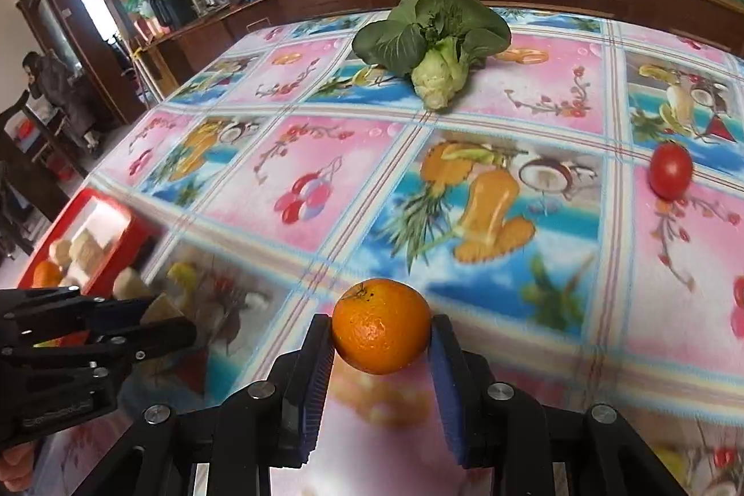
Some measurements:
I want to know how far the cherry tomato is from the camera.
=> 5.6 inches
Locate the green leafy cabbage and estimate the distance from the camera (inches).
=> (431,46), 9.1 inches
How wide does the orange @ (381,334) measure?
=> 1.3 inches
